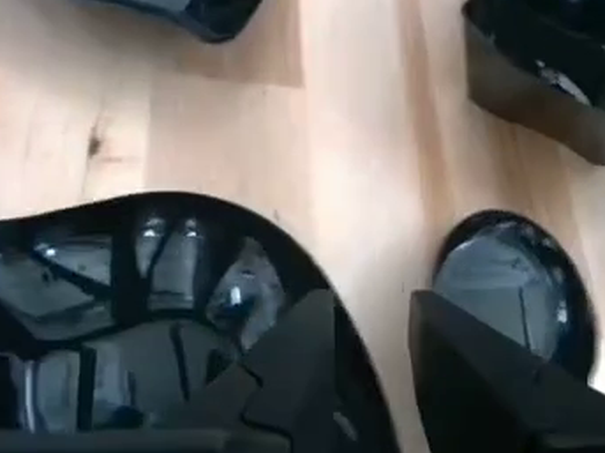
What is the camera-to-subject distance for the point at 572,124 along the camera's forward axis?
16.9 cm

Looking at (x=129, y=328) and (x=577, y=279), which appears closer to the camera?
(x=129, y=328)

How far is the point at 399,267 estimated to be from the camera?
15.6 cm

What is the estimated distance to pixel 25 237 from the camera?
4.20 inches

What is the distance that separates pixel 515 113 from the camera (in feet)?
0.589

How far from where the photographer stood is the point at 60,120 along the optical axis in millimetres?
145

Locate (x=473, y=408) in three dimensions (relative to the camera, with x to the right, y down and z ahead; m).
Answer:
(0.022, 0.024, 0.074)

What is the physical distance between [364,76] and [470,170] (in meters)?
0.044

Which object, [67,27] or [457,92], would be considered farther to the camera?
[457,92]

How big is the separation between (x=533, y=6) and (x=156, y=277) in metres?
0.163

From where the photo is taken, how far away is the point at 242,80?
164 millimetres

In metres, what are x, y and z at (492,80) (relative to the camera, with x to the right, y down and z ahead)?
(0.057, -0.043, 0.167)

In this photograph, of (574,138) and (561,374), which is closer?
(561,374)

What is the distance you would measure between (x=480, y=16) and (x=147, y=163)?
0.341ft

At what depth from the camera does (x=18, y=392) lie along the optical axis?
10.5cm

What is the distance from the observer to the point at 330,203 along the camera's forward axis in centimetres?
15.7

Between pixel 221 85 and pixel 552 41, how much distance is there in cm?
12.2
